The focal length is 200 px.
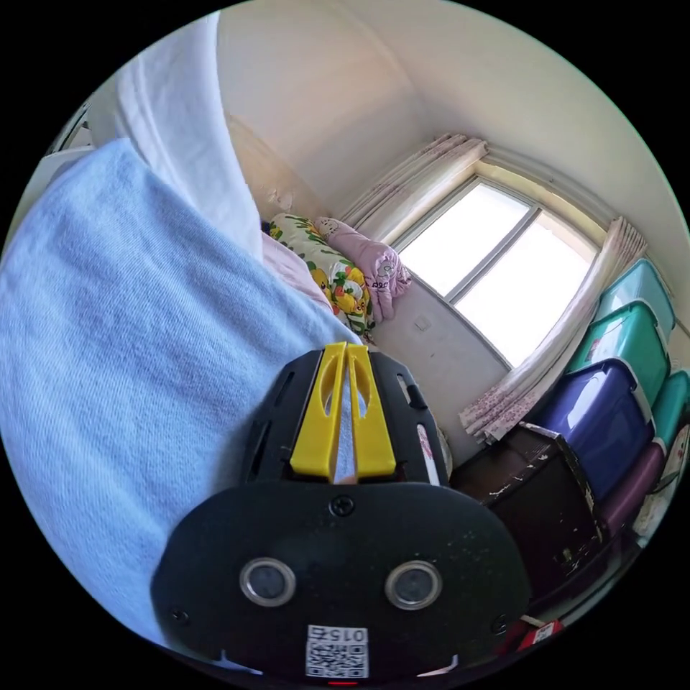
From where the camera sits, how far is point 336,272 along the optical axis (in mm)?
1169

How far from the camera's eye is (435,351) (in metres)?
1.57

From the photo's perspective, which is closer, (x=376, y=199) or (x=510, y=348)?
(x=510, y=348)

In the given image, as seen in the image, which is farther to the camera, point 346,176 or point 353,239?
point 346,176

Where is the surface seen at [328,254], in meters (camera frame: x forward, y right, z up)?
(1.200, -0.118, 0.627)

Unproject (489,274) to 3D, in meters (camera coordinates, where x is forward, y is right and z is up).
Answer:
(1.531, 1.307, 0.721)

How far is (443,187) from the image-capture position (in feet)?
5.47

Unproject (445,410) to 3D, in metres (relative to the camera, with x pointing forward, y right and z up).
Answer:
(1.464, 0.780, -0.453)

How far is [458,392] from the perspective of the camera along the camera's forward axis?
4.723 feet

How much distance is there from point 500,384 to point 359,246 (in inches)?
57.26

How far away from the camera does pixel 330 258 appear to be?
1179 millimetres

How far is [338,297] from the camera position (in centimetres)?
127.1

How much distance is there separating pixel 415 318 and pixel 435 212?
1.38m

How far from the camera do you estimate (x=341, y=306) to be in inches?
52.40

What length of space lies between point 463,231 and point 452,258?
385 mm

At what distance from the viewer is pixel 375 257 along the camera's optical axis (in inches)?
48.71

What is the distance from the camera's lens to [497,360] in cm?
131.4

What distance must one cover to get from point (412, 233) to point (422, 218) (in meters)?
0.23

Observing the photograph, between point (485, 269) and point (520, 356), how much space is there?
849 mm

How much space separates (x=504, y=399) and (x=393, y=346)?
1004mm

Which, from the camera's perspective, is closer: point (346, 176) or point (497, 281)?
point (497, 281)
